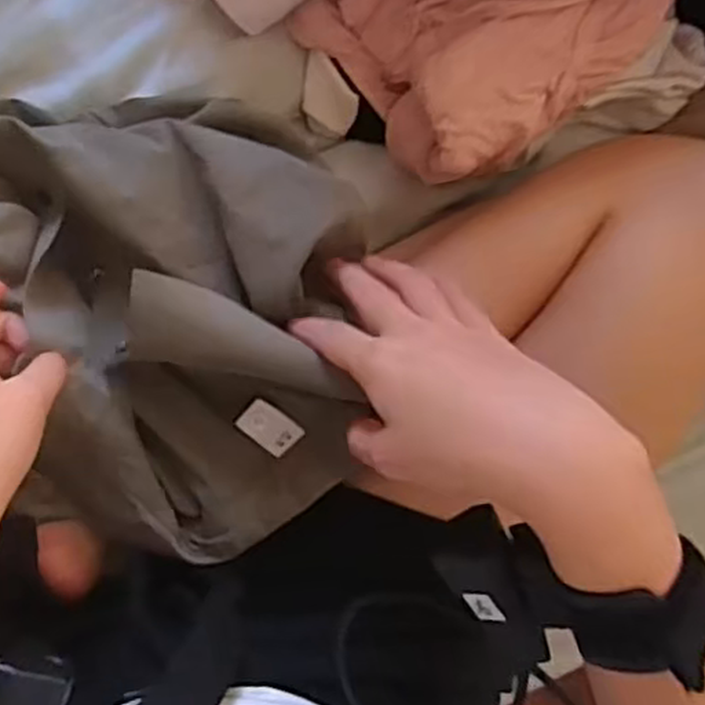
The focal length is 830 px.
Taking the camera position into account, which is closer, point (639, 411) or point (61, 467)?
point (61, 467)

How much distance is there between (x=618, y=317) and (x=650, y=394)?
1.95 inches

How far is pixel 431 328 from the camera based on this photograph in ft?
1.252

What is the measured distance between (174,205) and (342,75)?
0.143m

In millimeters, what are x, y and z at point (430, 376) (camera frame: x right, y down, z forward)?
(26, 10, 351)

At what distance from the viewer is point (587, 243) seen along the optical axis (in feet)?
1.528

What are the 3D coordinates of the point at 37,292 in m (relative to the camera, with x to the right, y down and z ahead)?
(-0.171, -0.032, 0.424)

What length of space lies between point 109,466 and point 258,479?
0.082 metres

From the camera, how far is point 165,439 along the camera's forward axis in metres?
0.437

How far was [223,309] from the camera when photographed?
1.333ft

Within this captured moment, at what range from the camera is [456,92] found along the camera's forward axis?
1.551 ft

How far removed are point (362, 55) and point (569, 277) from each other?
171 millimetres

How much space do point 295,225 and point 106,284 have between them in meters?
0.109

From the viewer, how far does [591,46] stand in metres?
0.481

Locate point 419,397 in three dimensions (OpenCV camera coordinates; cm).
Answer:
(2.2, 1.9, 34.9)

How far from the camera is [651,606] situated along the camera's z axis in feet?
1.090

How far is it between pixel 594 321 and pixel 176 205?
0.736ft

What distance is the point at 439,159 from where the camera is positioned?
1.618ft

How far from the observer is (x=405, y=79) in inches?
19.82

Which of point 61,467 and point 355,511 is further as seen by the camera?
point 355,511
